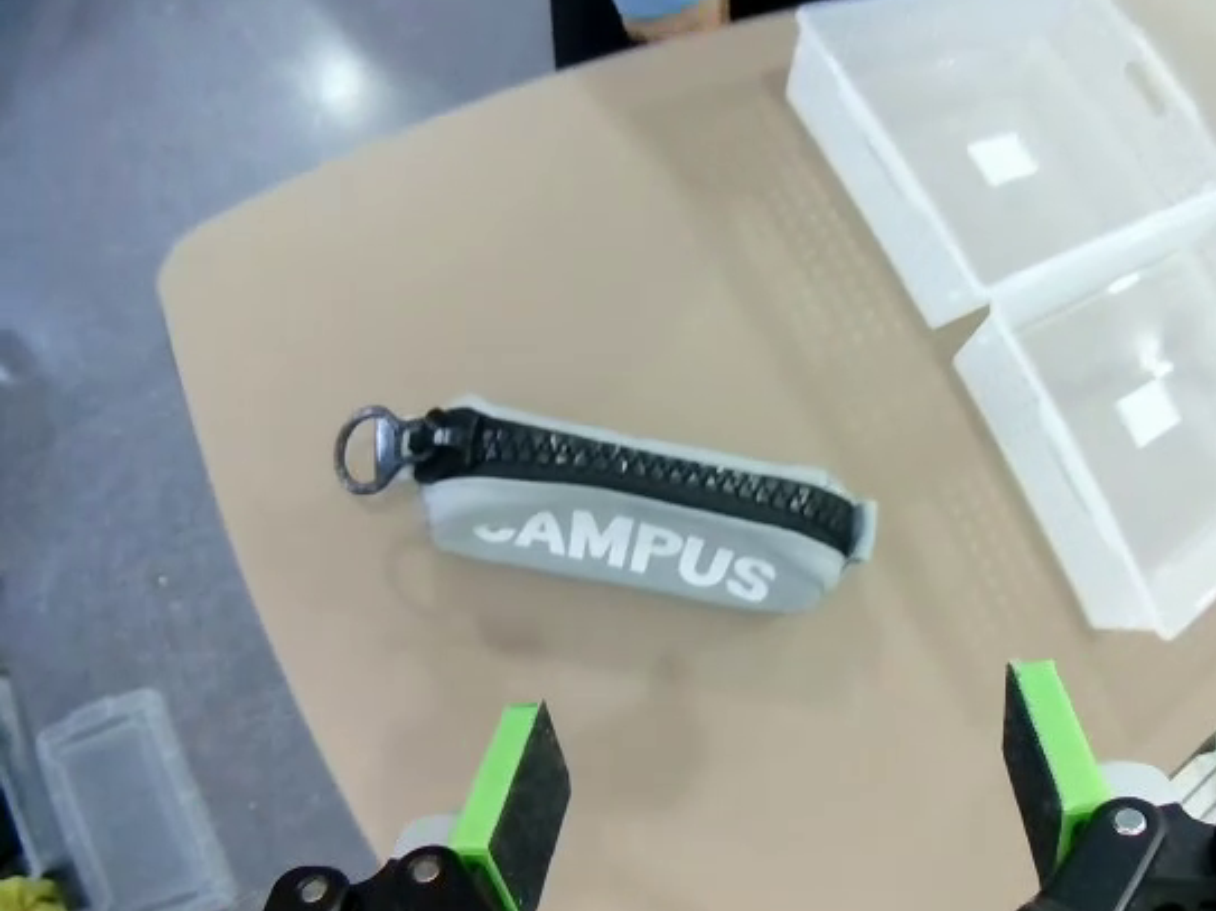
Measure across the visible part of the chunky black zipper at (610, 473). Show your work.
Real size ≈ 20.7 cm
Edge pixels: (406, 439), (854, 515)
Apparent size = √((854 - 406)² + (515 - 439)²) = 454 px
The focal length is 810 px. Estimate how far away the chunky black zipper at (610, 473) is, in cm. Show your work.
Distance = focal length · real size / apparent size = 810 · 20.7 / 454 = 36.9 cm
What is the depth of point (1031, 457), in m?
0.46
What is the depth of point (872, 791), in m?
0.42
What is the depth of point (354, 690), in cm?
38.0
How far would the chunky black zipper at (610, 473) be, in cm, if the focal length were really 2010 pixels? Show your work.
Distance = focal length · real size / apparent size = 2010 · 20.7 / 454 = 91.6 cm
